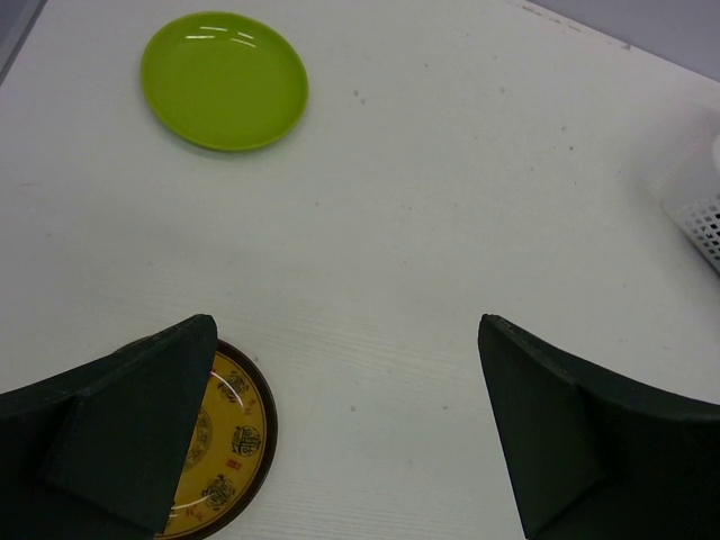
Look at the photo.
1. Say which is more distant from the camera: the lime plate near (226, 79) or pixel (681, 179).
pixel (681, 179)
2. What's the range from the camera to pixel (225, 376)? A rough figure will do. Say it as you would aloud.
thirty-four centimetres
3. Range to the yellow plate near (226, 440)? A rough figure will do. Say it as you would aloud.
thirty-three centimetres
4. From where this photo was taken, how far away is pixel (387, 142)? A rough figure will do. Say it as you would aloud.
forty-five centimetres
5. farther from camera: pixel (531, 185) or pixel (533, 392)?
pixel (531, 185)
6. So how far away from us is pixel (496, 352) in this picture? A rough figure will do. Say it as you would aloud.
thirteen centimetres
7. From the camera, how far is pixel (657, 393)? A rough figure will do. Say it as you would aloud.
eight centimetres
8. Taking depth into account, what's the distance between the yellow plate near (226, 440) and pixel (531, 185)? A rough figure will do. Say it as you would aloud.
forty centimetres
